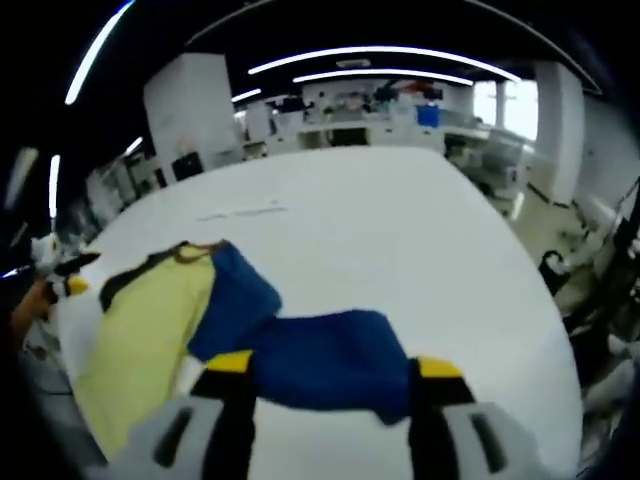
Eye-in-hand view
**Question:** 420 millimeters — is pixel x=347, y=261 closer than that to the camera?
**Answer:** Yep.

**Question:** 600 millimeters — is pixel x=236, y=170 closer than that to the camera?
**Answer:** Nope.

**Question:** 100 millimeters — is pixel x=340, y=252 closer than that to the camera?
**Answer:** Nope.

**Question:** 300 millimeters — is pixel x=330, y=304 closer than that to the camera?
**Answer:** Yep.

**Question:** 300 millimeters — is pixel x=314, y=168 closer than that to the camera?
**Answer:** Nope.

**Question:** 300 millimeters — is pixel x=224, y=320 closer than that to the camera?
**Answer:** Yep.

